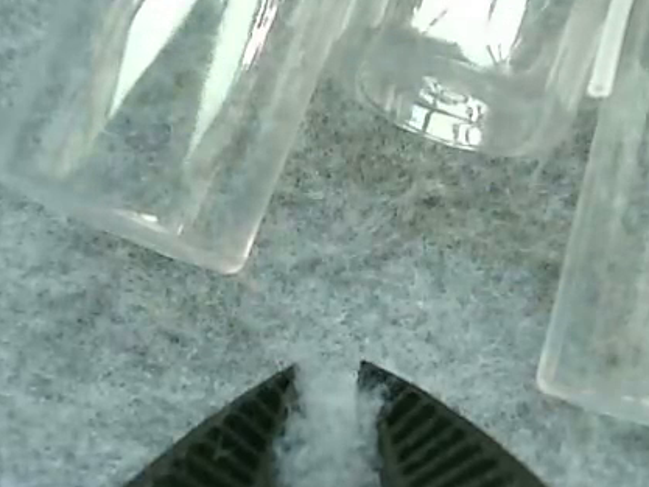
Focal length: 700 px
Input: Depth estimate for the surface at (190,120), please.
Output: ~13.9 cm
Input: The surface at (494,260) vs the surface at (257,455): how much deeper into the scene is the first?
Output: ~2.8 cm
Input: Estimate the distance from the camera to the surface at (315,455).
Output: ~13.0 cm
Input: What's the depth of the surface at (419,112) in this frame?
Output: ~13.8 cm
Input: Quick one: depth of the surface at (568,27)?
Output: ~13.9 cm
